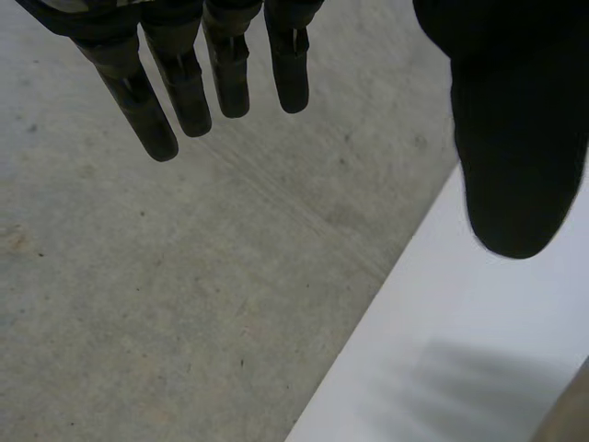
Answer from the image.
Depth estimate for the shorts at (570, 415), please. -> 208 millimeters
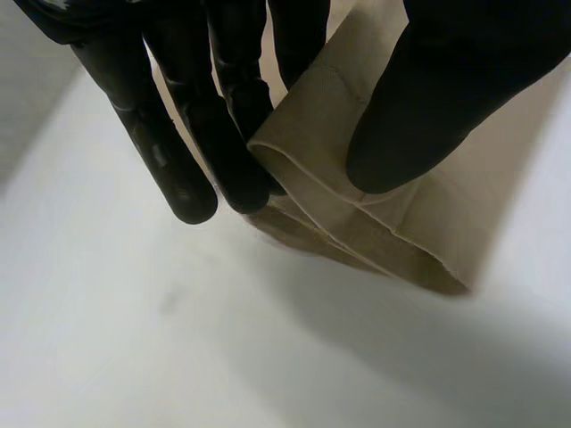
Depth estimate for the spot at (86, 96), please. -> 635 millimeters
